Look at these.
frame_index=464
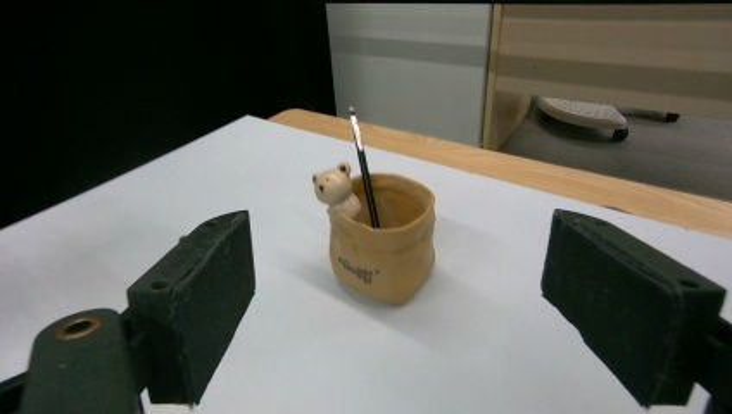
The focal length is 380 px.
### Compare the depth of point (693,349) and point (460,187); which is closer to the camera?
point (693,349)

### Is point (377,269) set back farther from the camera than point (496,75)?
no

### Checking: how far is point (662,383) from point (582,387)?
roughly 190 mm

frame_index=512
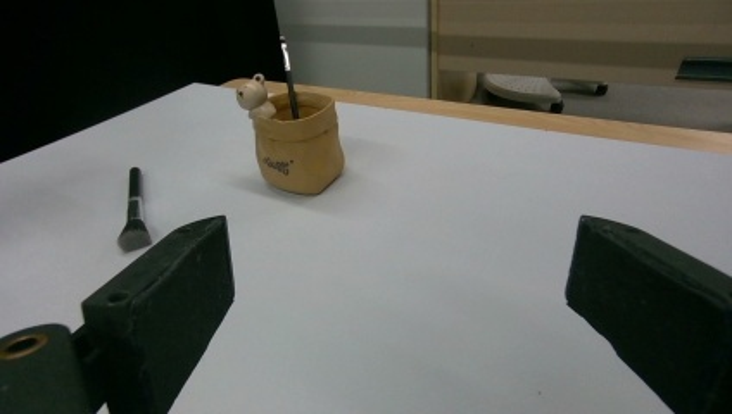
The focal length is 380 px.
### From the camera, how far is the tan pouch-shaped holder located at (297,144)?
roughly 323 mm

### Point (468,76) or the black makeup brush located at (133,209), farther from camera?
point (468,76)

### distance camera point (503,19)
roughly 1320 mm

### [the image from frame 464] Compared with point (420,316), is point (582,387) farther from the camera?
no

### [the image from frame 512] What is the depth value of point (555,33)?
roughly 1263 mm

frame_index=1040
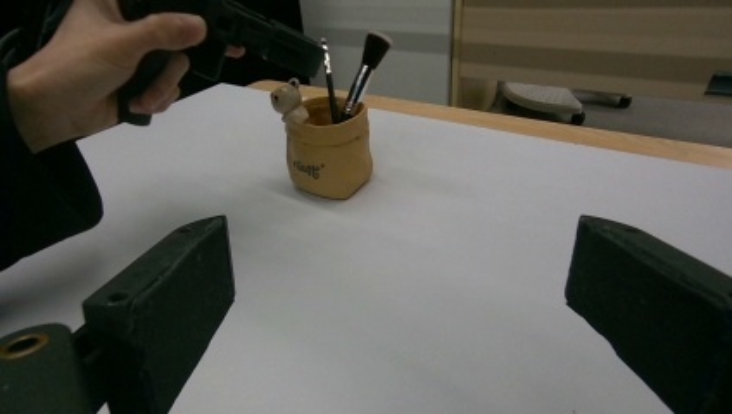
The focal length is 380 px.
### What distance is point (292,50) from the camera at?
roughly 267 mm

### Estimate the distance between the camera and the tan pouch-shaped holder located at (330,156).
roughly 330 mm

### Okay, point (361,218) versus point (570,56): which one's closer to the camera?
point (361,218)

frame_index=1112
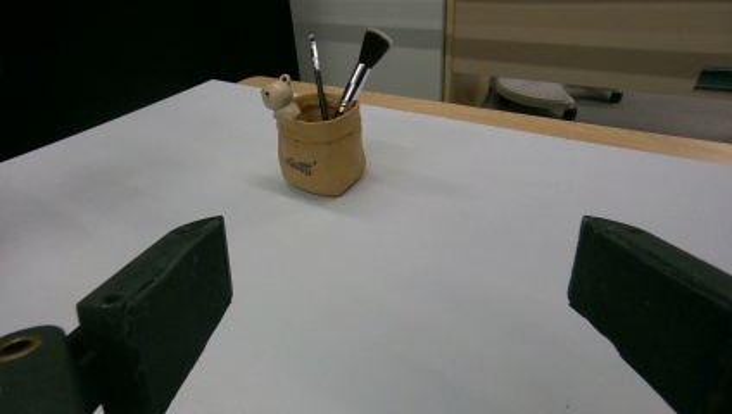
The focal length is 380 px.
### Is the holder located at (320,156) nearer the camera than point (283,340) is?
no

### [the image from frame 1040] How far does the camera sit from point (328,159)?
roughly 332 mm

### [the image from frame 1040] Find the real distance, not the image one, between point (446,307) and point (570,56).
roughly 1358 mm

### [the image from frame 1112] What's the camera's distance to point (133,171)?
roughly 429 mm

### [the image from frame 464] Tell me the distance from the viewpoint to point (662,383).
roughly 67 mm

